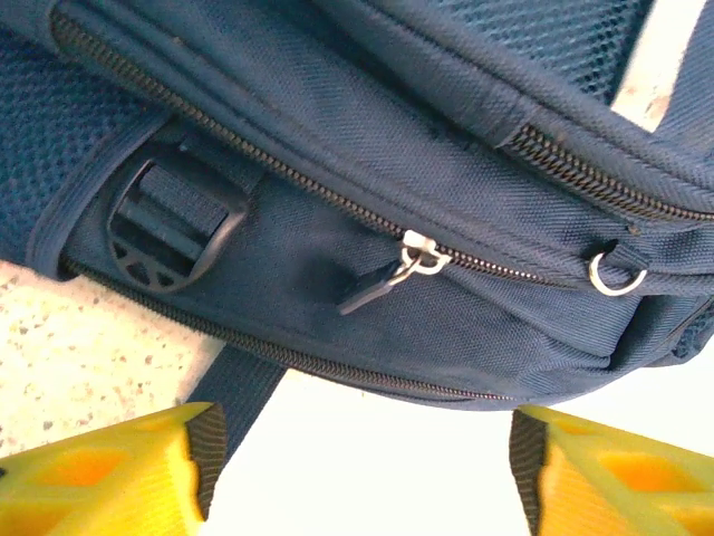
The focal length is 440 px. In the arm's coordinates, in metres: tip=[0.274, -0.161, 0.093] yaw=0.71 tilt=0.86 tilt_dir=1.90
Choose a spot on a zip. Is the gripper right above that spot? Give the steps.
Zip: at (288, 357)
Going straight down, the gripper lands at: (278, 416)
Error right in the image ≈ -0.004 m
Error up in the image ≈ 0.020 m
Image right, in the arm's axes = (cos(yaw), sin(yaw)) = (cos(0.71), sin(0.71)) = (0.758, 0.652)
Image up, in the arm's axes = (-sin(yaw), cos(yaw)) = (-0.652, 0.758)
Move = error right × image right + error up × image up = -0.004 × (0.758, 0.652) + 0.020 × (-0.652, 0.758) = (-0.016, 0.013) m
Goal = tip + move = (0.274, -0.161) + (-0.016, 0.013) = (0.258, -0.148) m
Length of the move = √((-0.016)² + 0.013²) = 0.021 m
Lined up (within 0.02 m)? 0.021 ≥ 0.02, so no
